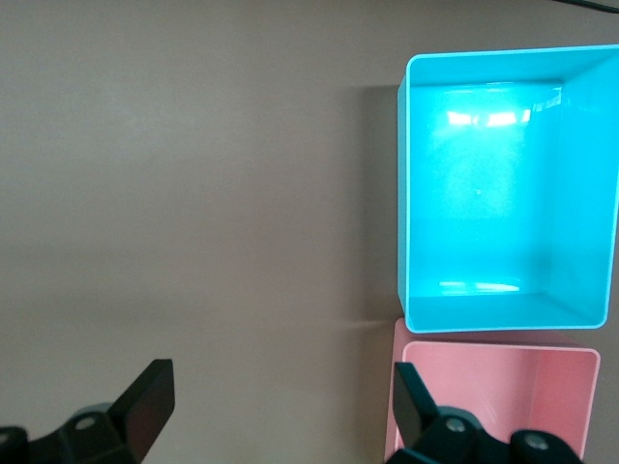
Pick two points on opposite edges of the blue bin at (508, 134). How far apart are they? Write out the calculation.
Real size ≈ 32.1 cm
Edge pixels: (508, 51), (509, 328)
Size in the image = √((509 − 508)² + (328 − 51)²) = 277 px
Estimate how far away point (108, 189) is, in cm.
53.4
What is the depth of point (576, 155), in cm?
47.4
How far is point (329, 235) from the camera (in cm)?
53.6
